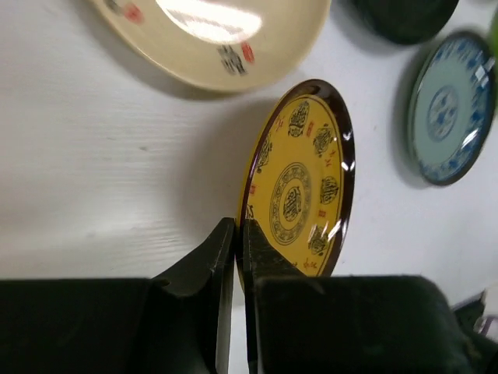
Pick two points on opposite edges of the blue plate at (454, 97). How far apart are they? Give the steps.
True span ≈ 14.6 cm
Edge pixels: (433, 183), (470, 33)
Span in the image = √((470 − 433)² + (183 − 33)²) = 154 px
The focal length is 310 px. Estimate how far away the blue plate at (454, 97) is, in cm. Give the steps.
Depth = focal length × true span ÷ span in the image = 310 × 14.6 ÷ 154 = 29.4 cm
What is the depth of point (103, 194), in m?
0.167
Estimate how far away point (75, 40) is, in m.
0.145
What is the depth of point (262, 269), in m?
0.084
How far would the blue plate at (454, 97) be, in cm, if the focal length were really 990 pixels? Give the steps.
Depth = focal length × true span ÷ span in the image = 990 × 14.6 ÷ 154 = 93.9 cm
